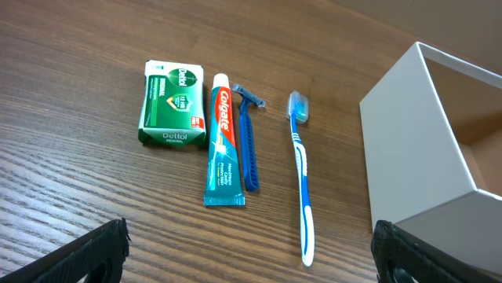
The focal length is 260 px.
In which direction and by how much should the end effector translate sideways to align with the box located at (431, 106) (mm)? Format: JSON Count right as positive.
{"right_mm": 154}
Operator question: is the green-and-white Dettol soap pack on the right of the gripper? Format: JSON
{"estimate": false}
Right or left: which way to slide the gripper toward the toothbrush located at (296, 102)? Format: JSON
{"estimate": "right"}
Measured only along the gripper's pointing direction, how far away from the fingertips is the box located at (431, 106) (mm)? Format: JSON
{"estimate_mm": 137}
